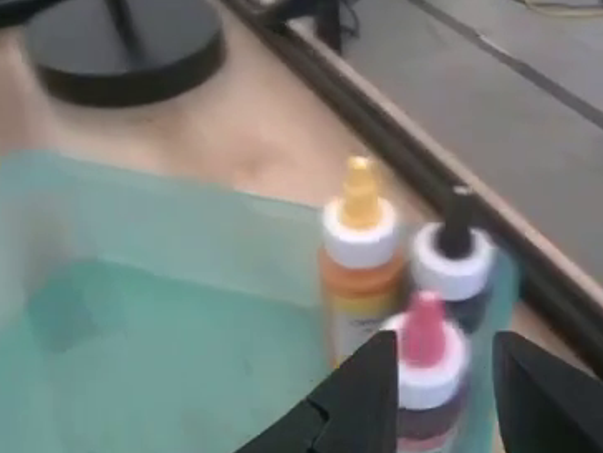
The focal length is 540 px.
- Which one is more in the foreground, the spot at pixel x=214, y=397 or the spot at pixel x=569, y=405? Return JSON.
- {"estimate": "spot at pixel x=569, y=405"}
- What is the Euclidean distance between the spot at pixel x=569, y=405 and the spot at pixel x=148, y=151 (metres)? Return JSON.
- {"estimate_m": 0.364}
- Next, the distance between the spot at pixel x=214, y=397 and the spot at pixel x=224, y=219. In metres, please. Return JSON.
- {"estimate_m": 0.084}
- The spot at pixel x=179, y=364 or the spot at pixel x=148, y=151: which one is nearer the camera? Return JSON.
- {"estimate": "spot at pixel x=179, y=364"}
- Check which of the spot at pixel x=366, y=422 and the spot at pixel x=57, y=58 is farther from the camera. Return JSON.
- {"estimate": "spot at pixel x=57, y=58"}
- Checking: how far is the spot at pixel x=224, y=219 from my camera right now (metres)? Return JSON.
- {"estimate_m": 0.269}
